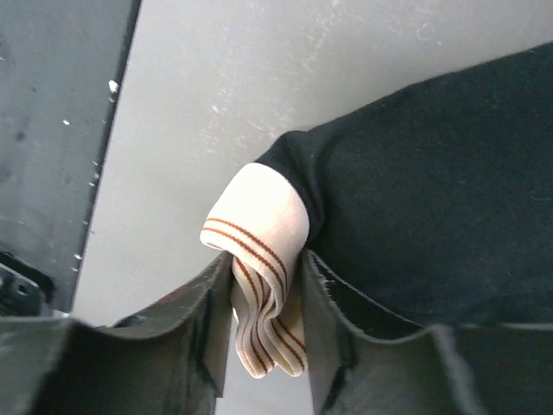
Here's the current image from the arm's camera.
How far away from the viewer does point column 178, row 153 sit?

About 6.0 inches.

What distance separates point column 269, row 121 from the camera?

About 5.4 inches.

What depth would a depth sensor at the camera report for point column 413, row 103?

About 4.7 inches.

